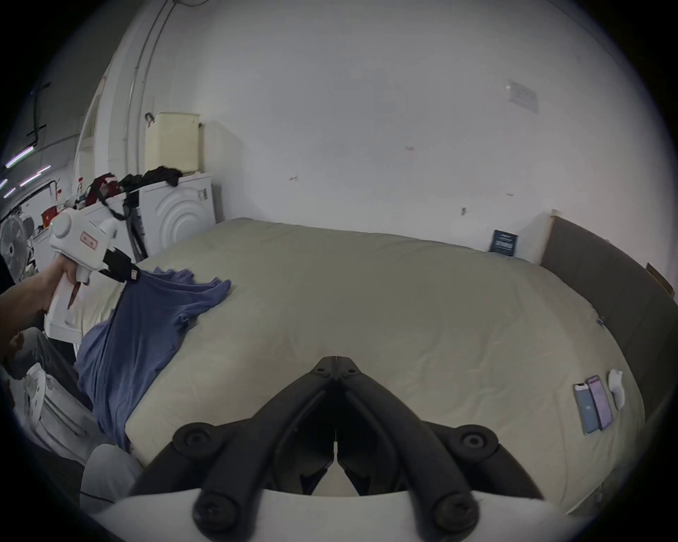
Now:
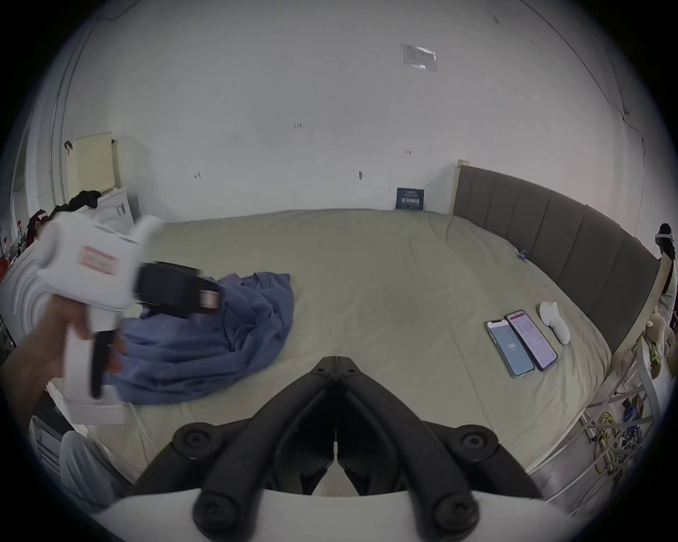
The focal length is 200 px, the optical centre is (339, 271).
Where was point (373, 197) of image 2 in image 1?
[470, 236]
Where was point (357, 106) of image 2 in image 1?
[467, 139]
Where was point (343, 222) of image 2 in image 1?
[450, 260]
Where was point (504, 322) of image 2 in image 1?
[586, 386]
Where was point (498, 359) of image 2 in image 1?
[579, 418]
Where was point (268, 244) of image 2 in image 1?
[383, 272]
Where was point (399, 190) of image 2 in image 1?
[496, 232]
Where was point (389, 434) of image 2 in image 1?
on the gripper
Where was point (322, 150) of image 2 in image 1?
[430, 179]
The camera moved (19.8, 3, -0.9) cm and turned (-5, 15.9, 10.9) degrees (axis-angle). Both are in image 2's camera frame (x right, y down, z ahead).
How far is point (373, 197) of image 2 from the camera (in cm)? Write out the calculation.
In image 1: (470, 236)
Lens distortion: too large to triangulate
Estimated depth: about 110.1 cm
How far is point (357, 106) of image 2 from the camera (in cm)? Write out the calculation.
In image 1: (467, 139)
Lens distortion: too large to triangulate
Estimated depth: about 82.1 cm
